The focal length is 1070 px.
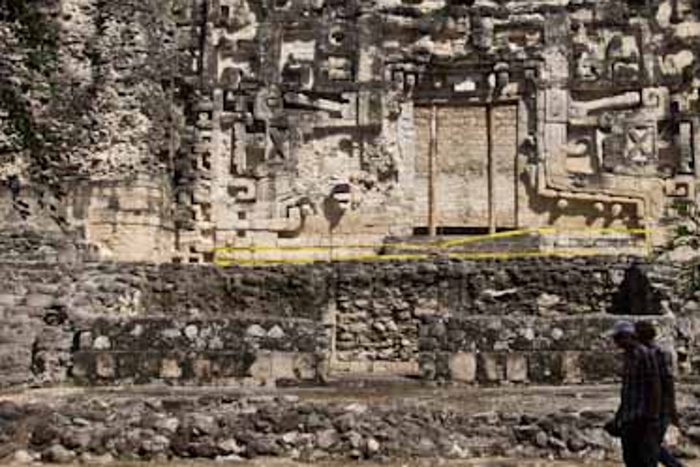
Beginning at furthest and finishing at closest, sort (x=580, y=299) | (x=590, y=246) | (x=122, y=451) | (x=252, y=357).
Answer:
(x=590, y=246) > (x=580, y=299) > (x=252, y=357) > (x=122, y=451)

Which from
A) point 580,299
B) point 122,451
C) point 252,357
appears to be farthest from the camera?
point 580,299

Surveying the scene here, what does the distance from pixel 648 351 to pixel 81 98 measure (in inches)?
632

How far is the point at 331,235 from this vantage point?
830 inches

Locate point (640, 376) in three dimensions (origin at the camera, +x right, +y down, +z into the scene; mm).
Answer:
(1879, 925, 6821)

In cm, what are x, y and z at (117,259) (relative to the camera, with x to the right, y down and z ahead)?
(-401, 44, 1916)

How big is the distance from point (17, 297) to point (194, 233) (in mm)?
6121

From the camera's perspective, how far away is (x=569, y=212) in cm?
2071

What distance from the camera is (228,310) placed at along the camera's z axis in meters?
17.1

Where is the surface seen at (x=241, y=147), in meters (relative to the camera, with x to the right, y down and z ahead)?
(-2.15, -1.73, 21.57)

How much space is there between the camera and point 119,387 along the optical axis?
41.6 ft

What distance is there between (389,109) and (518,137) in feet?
8.77

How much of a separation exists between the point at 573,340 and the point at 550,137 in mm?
9290

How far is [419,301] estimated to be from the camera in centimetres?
1635

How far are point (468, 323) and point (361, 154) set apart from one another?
363 inches

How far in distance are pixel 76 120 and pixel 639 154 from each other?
35.7 ft

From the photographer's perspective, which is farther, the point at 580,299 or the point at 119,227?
the point at 119,227

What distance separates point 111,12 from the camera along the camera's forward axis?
2122 centimetres

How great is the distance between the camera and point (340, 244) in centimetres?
2091

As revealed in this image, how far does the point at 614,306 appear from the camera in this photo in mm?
15676

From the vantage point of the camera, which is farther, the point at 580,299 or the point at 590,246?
the point at 590,246

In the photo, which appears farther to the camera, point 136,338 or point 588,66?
point 588,66

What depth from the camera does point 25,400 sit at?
452 inches
